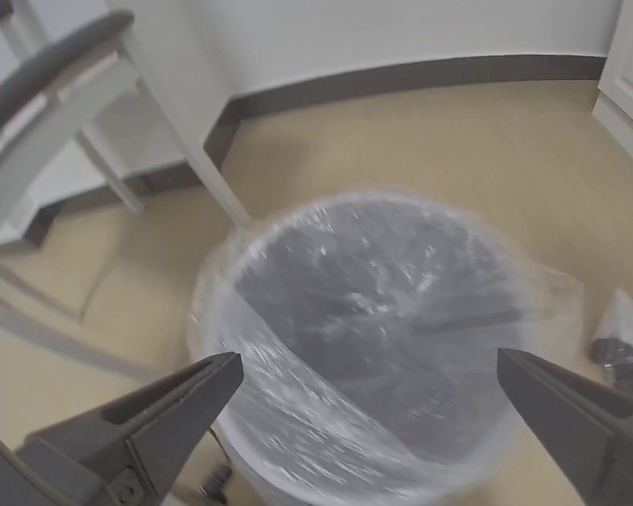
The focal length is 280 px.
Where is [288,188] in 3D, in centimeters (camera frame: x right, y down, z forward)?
(-6.5, -14.4, 62.1)

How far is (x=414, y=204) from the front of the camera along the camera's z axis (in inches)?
8.56

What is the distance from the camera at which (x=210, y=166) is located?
1.524 feet

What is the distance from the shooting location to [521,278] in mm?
158

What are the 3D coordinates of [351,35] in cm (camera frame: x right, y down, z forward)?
(7.4, -56.7, 59.2)

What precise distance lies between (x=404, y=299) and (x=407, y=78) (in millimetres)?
710

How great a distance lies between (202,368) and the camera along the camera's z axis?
0.274 feet

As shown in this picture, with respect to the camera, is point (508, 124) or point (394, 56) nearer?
point (508, 124)

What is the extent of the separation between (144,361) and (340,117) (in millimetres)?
744

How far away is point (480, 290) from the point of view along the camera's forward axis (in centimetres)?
18.5

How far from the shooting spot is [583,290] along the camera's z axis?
1.066 ft

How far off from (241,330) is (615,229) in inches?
25.22

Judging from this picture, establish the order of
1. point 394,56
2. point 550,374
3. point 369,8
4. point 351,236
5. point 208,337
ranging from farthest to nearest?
point 394,56, point 369,8, point 351,236, point 208,337, point 550,374

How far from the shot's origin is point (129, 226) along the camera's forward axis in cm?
70.9

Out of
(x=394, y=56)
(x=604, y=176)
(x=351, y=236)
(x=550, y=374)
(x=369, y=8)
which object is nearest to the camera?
(x=550, y=374)

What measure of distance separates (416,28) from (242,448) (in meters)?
0.86

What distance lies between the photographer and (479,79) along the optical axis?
64.4 cm

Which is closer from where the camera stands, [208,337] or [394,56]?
[208,337]

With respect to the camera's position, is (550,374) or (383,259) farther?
(383,259)

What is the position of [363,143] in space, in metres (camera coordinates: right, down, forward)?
(0.111, -0.266, 0.636)

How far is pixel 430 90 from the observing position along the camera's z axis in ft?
2.27

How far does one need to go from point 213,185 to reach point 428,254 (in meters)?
0.40

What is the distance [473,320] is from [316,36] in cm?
75.4
